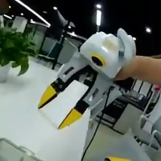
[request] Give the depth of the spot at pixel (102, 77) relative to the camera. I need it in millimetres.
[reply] 278 millimetres.
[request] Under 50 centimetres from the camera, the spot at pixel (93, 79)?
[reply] yep
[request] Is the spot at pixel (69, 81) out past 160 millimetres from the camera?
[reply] yep
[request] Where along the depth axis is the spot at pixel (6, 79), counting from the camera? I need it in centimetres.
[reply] It's about 75.9 centimetres away.
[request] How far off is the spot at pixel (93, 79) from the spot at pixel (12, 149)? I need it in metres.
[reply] That's roughly 0.215 metres.
